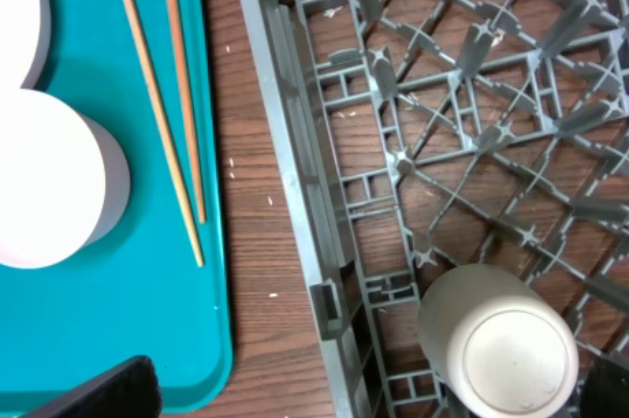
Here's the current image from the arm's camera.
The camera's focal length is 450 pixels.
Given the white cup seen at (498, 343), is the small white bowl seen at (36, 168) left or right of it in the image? left
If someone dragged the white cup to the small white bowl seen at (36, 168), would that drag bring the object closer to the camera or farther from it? farther
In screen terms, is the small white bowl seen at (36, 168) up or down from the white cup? up
